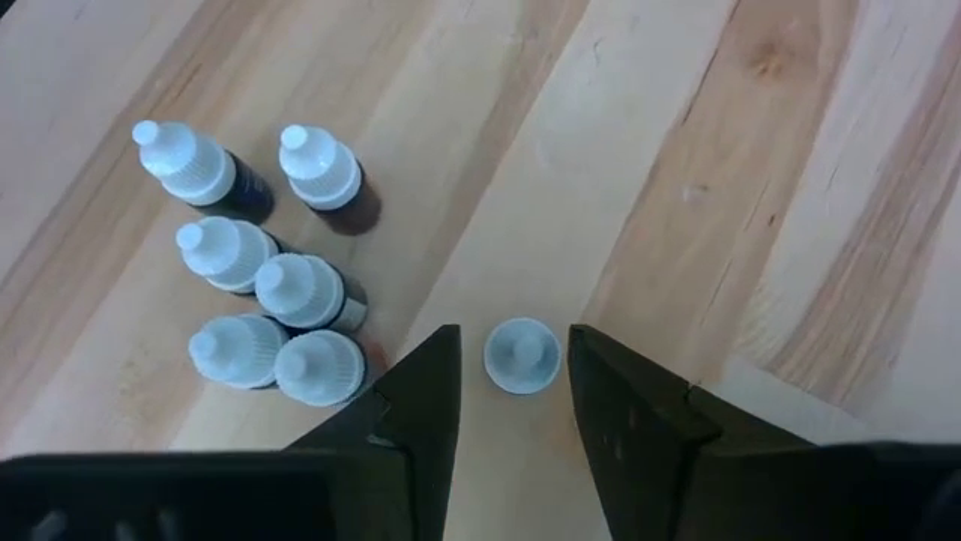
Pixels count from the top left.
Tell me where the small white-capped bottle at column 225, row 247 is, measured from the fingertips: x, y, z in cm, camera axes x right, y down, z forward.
(-6.8, -2.4, 0.1)

